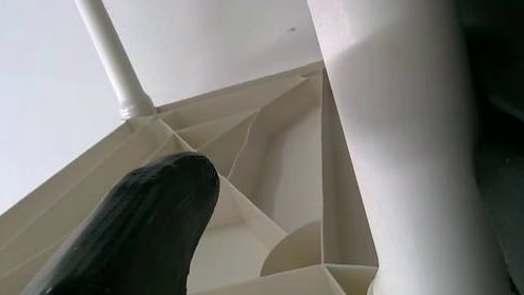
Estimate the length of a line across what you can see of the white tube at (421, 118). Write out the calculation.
Real span: about 2.9 cm
Edge pixels: (346, 137), (471, 107)
Apparent span = sqrt((471 - 346)^2 + (137 - 107)^2) = 129 px
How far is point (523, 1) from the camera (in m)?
0.07
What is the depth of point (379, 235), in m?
0.11
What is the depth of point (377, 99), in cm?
9.2
